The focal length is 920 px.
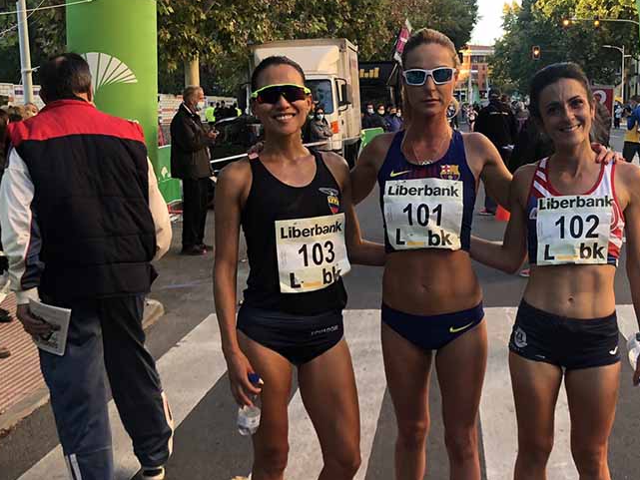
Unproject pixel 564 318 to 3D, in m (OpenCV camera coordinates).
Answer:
(0.87, 0.28, 3.22)

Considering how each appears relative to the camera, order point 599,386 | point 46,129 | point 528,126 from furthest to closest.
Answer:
point 528,126 → point 46,129 → point 599,386

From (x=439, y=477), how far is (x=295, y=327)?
174cm

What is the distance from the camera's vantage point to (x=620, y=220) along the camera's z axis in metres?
3.27

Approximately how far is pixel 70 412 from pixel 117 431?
5.32 feet

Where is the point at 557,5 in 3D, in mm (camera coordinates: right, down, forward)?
(15984, -15764, 61778)

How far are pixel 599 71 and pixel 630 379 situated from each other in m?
69.2

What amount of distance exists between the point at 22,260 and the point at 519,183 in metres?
2.10

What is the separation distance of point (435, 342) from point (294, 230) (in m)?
0.66

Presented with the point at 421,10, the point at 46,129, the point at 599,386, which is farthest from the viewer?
the point at 421,10

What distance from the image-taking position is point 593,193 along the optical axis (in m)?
3.27

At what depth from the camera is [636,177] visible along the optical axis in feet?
10.9

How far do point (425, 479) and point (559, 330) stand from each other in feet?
5.45

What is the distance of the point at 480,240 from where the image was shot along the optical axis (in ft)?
11.8

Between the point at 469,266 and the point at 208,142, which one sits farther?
the point at 208,142

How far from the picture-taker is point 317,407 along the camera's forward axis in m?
3.33

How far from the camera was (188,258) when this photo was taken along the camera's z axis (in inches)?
470

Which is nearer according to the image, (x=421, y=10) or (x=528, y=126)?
(x=528, y=126)

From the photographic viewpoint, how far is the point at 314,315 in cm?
333

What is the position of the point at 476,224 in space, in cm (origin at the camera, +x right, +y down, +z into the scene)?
(229, -23, 1336)

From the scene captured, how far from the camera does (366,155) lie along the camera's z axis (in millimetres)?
3529

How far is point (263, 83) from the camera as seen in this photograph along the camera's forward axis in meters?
3.33

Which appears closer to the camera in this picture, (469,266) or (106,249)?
(469,266)
